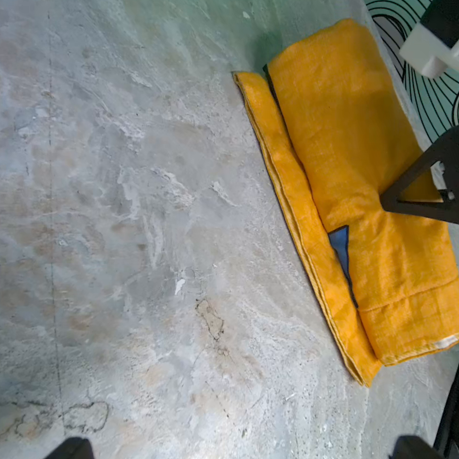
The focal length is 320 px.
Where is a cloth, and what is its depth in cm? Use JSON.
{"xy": [337, 138], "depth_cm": 29.0}
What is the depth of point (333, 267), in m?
0.297
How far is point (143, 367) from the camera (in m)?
0.180
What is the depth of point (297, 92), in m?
0.297
